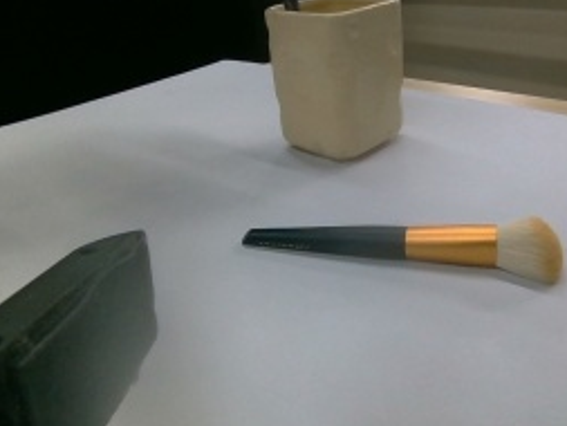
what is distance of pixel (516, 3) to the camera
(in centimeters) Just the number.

133.8

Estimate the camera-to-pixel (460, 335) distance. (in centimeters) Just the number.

20.5

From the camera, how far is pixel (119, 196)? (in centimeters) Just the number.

37.2

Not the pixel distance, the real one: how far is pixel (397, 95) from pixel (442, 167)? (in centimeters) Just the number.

7.0

